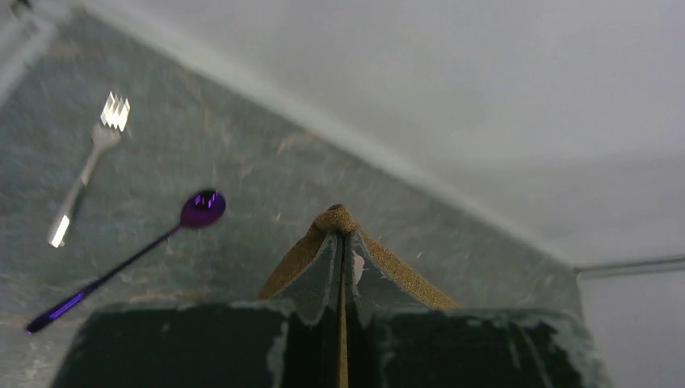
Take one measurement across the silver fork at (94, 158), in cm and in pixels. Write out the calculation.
Real span: about 18.6 cm
Endpoints: (54, 246), (123, 98)
Apparent span = sqrt((123 - 54)^2 + (246 - 98)^2) = 163 px
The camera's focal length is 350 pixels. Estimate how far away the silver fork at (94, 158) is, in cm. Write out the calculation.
Depth = focal length * real span / apparent span = 350 * 18.6 / 163 = 39.9 cm
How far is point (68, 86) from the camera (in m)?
0.393
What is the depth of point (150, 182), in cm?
40.8
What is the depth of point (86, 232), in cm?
35.8
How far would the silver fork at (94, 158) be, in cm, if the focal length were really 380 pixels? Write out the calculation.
Depth = focal length * real span / apparent span = 380 * 18.6 / 163 = 43.4 cm
